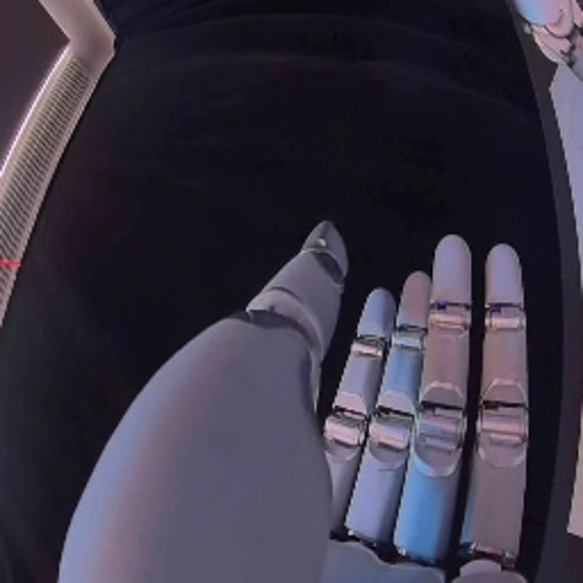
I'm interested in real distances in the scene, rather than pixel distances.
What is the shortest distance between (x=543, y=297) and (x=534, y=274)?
0.04 meters

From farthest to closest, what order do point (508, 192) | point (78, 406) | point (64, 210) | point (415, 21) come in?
point (64, 210) → point (415, 21) → point (78, 406) → point (508, 192)

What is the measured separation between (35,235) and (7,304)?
244 mm

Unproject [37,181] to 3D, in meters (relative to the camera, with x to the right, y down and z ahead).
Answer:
(-1.063, -0.422, 1.048)

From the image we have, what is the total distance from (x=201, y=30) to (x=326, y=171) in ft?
2.98

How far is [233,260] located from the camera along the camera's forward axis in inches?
26.16

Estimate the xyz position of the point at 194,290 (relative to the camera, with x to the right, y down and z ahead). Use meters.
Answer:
(-0.211, -0.005, 0.668)

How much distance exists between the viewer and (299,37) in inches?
35.58

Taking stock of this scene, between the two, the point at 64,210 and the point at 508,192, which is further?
the point at 64,210

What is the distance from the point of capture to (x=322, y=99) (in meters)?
0.77

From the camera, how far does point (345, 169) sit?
0.67 metres

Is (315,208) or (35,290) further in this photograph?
(35,290)

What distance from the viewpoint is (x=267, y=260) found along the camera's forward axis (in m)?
0.64

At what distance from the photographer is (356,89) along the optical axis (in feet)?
2.46

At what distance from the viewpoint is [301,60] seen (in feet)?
2.80

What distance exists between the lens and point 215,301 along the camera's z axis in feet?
2.11

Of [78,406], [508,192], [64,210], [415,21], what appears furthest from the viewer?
[64,210]

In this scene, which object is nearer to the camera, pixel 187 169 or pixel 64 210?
pixel 187 169

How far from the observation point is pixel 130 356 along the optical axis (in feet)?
2.17

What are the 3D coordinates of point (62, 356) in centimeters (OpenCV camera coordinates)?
(-65.0, 12.5, 73.4)

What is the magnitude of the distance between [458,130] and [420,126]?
0.09m

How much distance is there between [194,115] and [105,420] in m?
0.74

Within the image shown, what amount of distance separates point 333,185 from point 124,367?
22.68 inches
